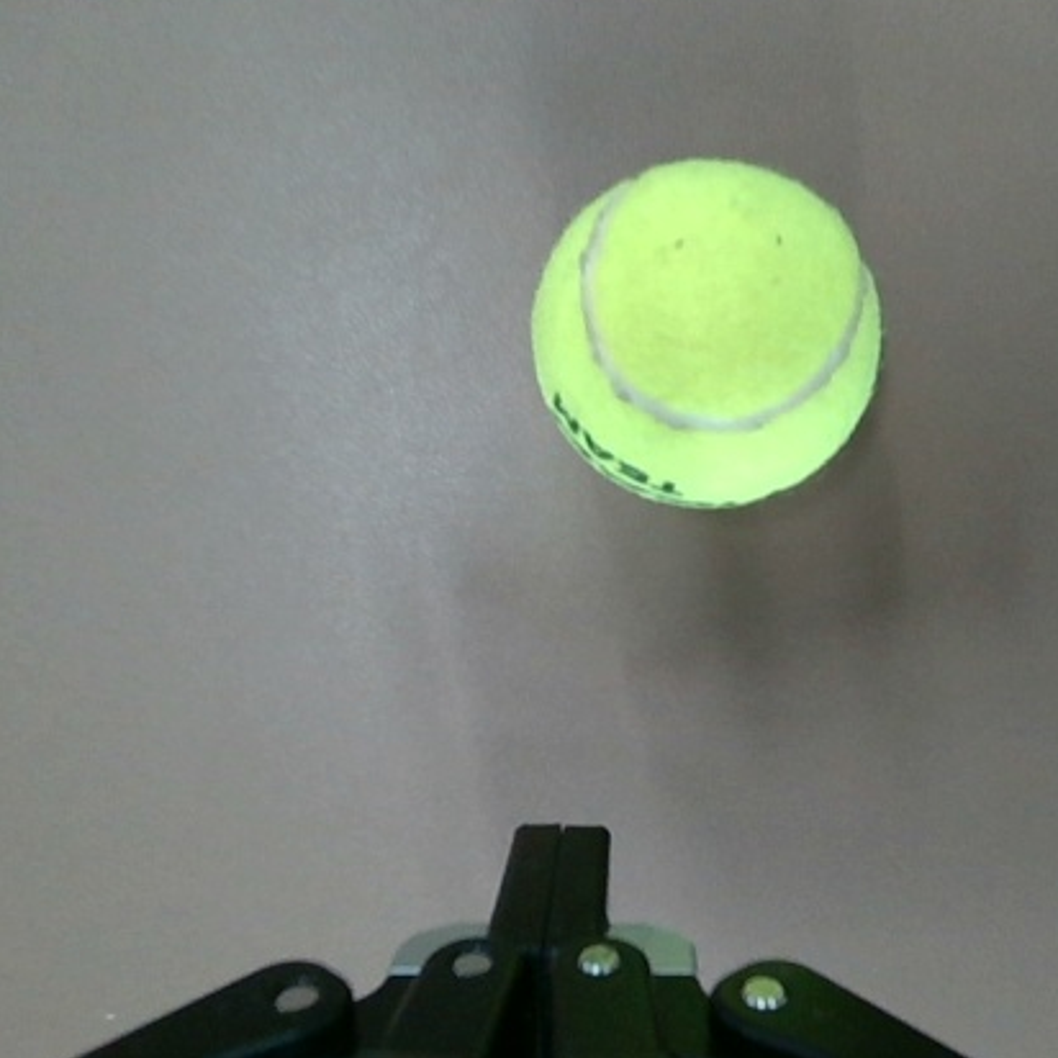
width of the yellow-green tennis ball at x=707, y=314 in scene: 5.3 cm
